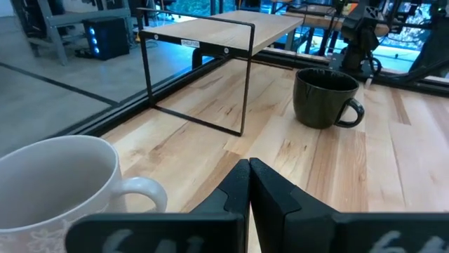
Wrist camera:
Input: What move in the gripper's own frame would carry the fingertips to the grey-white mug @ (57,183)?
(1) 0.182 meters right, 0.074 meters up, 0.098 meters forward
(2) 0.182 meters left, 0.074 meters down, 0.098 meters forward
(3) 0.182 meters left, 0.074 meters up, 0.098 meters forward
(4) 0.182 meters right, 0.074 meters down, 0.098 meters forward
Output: 2
